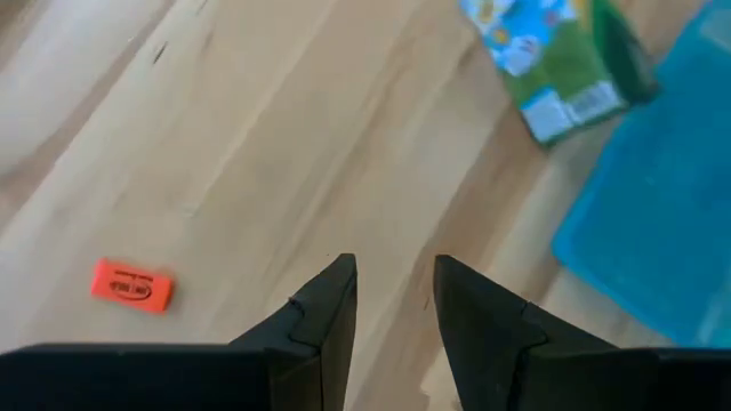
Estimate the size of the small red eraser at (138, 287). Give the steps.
Physical size ~ 4.8 cm
Edge pixels: (95, 275), (171, 297)
Size in the image = sqrt((171 - 95)**2 + (297 - 275)**2) = 79 px
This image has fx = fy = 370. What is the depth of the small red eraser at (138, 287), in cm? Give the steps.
Distance = focal length * physical size / size in the image = 370 * 4.8 / 79 = 22.5 cm
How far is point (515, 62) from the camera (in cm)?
24.1
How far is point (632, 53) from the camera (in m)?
0.188
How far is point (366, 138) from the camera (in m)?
0.249
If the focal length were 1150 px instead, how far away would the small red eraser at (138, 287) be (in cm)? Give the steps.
Distance = focal length * physical size / size in the image = 1150 * 4.8 / 79 = 69.9 cm
